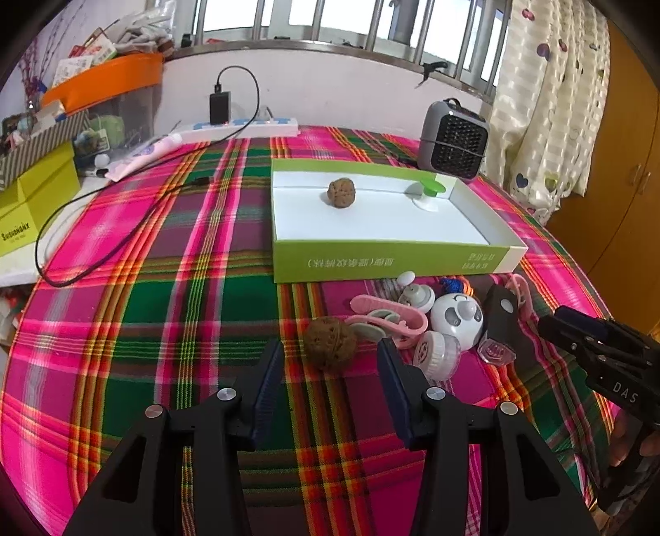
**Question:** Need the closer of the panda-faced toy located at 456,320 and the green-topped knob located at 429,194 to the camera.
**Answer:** The panda-faced toy

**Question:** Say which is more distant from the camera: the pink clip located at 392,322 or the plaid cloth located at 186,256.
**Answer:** The plaid cloth

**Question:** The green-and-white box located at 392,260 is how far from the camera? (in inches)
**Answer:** 6.6 inches

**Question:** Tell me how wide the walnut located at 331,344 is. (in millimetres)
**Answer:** 28 millimetres

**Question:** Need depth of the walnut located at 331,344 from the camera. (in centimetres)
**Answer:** 11.8 centimetres

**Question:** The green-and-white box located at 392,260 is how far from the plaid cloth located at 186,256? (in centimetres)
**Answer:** 15.4 centimetres

